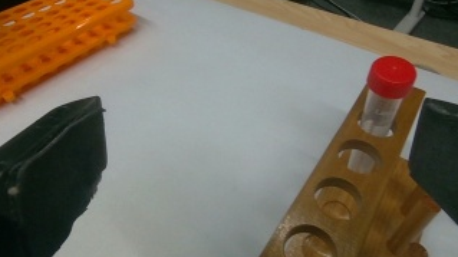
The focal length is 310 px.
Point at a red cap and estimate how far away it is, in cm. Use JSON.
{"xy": [391, 78], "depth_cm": 14.8}
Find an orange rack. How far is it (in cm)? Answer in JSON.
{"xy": [0, 53], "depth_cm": 33.6}
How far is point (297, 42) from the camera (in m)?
0.40
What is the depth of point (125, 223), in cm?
23.7
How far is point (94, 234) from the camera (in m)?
0.23
